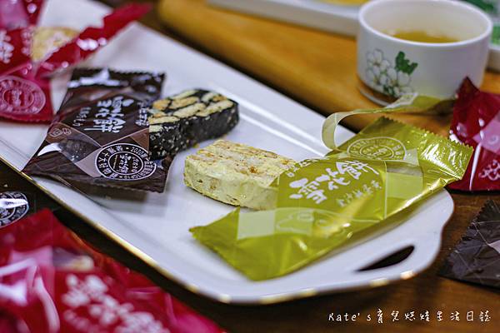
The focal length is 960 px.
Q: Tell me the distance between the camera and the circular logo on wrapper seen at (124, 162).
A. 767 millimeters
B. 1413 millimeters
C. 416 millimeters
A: C
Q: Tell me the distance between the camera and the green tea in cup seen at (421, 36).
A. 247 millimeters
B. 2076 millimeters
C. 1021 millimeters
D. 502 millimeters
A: D
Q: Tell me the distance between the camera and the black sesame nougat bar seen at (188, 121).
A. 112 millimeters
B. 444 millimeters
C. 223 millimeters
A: B
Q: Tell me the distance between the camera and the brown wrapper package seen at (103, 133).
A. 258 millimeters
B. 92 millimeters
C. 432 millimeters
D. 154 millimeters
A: C
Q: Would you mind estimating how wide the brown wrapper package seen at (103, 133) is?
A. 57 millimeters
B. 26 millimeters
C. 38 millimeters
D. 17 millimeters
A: A
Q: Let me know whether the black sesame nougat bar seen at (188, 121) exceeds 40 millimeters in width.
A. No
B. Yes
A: A
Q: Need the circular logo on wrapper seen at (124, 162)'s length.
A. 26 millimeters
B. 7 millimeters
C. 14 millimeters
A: A
